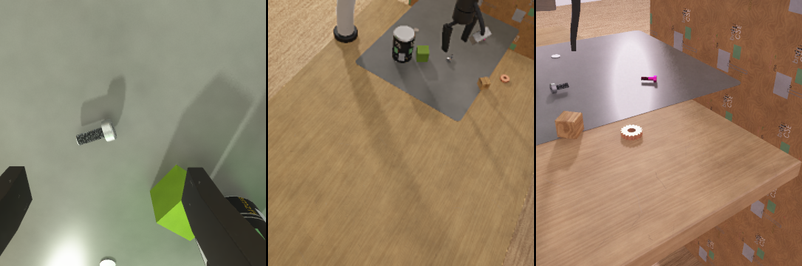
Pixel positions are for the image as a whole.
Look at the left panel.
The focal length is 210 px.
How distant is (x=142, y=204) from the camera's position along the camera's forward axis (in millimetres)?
236

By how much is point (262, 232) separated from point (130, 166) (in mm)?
127

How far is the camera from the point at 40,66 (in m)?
0.165

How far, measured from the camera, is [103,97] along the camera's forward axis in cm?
18.0

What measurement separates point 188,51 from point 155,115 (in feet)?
0.188

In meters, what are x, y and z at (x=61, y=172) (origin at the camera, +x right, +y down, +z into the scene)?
(-0.071, 0.040, 0.210)

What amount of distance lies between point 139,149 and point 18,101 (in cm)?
11.5

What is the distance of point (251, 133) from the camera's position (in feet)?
0.676

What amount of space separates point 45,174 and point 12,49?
11.7 cm

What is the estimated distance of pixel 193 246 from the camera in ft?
0.891

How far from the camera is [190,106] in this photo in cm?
19.0

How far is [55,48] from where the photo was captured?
16.0cm

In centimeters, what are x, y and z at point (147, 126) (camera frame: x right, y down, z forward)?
(1.3, -0.6, 19.5)

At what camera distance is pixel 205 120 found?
197 millimetres

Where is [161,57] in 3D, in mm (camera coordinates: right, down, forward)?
(22, -59, 170)

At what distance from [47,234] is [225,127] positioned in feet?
0.746

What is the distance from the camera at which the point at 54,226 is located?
242 millimetres
